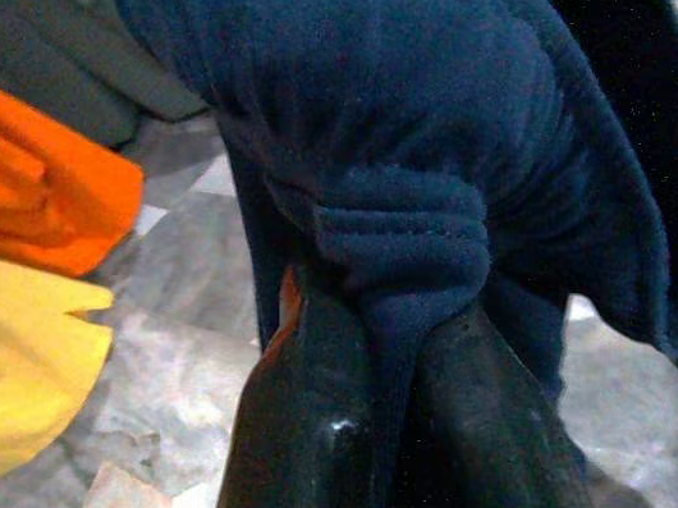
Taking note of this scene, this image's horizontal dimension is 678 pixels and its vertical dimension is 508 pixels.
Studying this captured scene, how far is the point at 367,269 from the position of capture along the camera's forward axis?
0.066 m

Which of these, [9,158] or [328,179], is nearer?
[328,179]

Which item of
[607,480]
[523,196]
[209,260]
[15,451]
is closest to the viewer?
[523,196]

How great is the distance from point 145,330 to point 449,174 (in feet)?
3.655

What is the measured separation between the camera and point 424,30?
62 millimetres

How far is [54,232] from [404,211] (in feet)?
3.568

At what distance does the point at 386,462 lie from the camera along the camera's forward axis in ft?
0.220

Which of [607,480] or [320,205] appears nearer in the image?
[320,205]

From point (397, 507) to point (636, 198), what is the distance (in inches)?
2.70

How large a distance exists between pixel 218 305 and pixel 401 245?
1008 mm

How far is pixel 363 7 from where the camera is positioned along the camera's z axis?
6.1 cm

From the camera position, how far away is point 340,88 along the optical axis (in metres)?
0.063

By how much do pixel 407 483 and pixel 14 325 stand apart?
3.036ft

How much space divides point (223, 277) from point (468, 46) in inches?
40.65

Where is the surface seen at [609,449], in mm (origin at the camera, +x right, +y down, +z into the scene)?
(358, 259, 688)

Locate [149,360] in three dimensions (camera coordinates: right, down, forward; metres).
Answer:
(-0.385, 0.215, 1.049)

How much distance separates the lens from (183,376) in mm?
1000

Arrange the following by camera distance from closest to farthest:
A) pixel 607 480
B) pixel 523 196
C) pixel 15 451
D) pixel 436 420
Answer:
pixel 436 420 < pixel 523 196 < pixel 607 480 < pixel 15 451

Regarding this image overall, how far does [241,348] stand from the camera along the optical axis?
0.973 metres

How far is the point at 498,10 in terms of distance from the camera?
66mm

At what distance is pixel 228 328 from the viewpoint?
1.003 metres

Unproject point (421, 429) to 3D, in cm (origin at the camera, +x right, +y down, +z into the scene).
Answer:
(1.0, 2.1, 6.2)

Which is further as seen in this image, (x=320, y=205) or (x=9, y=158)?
(x=9, y=158)
